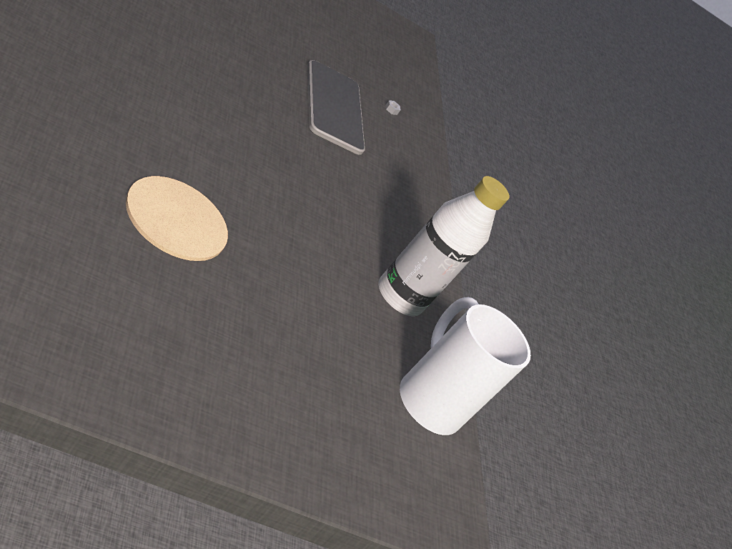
Q: I wonder if the nut at 392,107 is further away from the camera than the coaster at 176,218. Reply YES or NO.
A: YES
Q: What's the z-distance of the bottle at 442,248 from the camera? Reply in plain English.
A: The camera is 96.1 centimeters from the bottle at 442,248.
Q: Is the phone at 334,108 less than 200 centimeters out from the lens? Reply YES or NO.
A: YES
Q: Please verify whether the lens is less than 40 centimeters from the spot at 202,249. Reply YES or NO.
A: NO
Q: How much distance lies between the spot at 568,352 and the spot at 424,256, point to point? Reply in plain English.
A: I get 157.5 centimeters.
Q: distance camera the spot at 568,352
Reply in plain English.
A: Estimated at 247.6 centimeters.
Q: What's the distance to the spot at 424,256 from the camera position? Reply in plain English.
A: Roughly 97.3 centimeters from the viewpoint.
